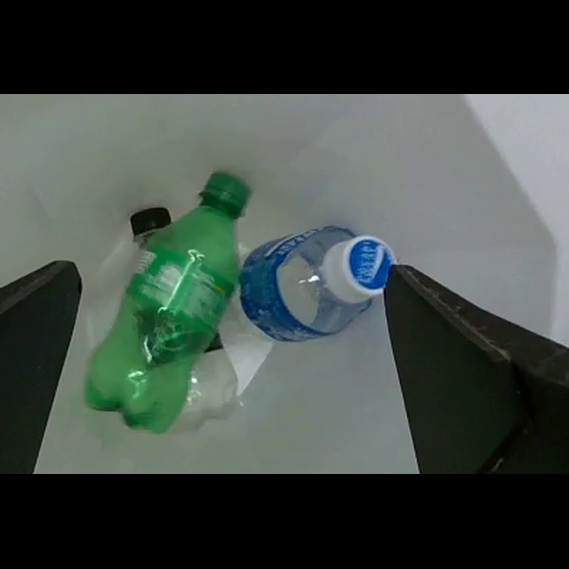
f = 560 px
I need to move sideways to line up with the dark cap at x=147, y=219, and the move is 3.0 inches left.
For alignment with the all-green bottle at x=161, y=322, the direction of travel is left.
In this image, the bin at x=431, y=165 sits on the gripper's right.
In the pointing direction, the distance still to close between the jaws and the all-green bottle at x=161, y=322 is 3.5 inches.
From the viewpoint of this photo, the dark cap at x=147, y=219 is 17.4 inches away.
